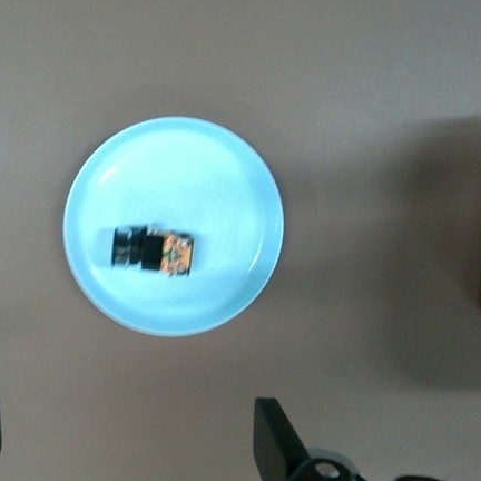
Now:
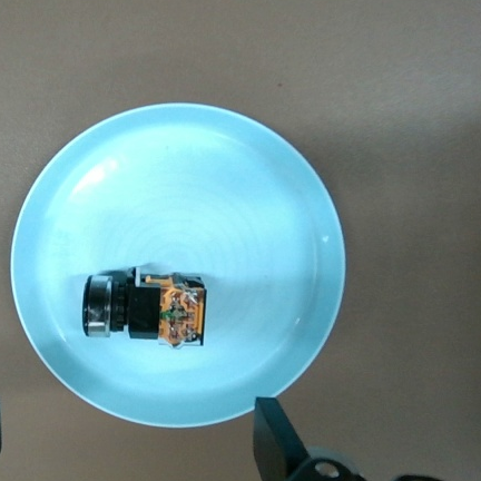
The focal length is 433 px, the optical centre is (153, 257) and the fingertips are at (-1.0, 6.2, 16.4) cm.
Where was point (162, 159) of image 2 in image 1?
[169, 153]
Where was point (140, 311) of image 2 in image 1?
[150, 251]
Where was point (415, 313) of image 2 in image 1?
[330, 266]
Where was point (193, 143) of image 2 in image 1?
[190, 143]
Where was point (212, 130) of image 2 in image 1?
[203, 136]
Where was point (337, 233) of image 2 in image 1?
[279, 208]
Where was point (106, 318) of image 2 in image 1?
[127, 255]
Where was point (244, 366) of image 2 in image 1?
[215, 295]
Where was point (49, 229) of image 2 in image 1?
[90, 196]
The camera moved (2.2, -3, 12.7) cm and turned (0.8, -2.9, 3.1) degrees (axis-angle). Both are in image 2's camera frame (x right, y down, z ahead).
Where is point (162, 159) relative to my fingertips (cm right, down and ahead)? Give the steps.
Match in image 1: (169, 153)
Lens distortion: small
With the camera's turn undone = (169, 153) rotated by (-0.8, 2.9, -3.1) degrees = (185, 158)
Disparity in x = 185 - 162 = 23 px
Pixels from centre = 185 - 153 = 32 px
Depth = (focal length × move right - pixels from centre × move ahead) / disparity = (433 × 2.2 - 32 × 12.7) / 23 = (952.6 - 406.4) / 23 = 546.2 / 23 = 23.7 cm
Right of the camera = (x - centre x) × depth / focal length = (162 - 153) × 23.7 / 433 = 0.5 cm
Down from the camera = (y - centre y) × depth / focal length = (159 - 257) × 23.7 / 433 = -5.4 cm
Offset = (right, down, depth) - fingertips = (0.5, -5.4, 23.7) - (-1.0, 6.2, 16.4) = (1.5, -11.6, 7.3) cm
Between the fingers? no
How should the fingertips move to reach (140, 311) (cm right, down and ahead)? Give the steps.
Match in image 1: (150, 251)
Lens distortion: small
With the camera's turn undone = (150, 251) rotated by (-0.8, 2.9, -3.1) degrees = (172, 257)
Disparity in y = 257 - 311 = -54 px
Pixels from centre = 257 - 257 = 0 px
Depth = (focal length × move down - pixels from centre × move ahead) / disparity = (433 × (-3) - 0 × 12.7) / (-54) = (-1299 - 0) / (-54) = -1299 / (-54) = 24.1 cm
Right of the camera = (x - centre x) × depth / focal length = (140 - 153) × 24.1 / 433 = -0.7 cm
Down from the camera = (y - centre y) × depth / focal length = (311 - 257) × 24.1 / 433 = 3.0 cm
Offset = (right, down, depth) - fingertips = (-0.7, 3.0, 24.1) - (-1.0, 6.2, 16.4) = (0.3, -3.2, 7.7) cm
Between the fingers? no
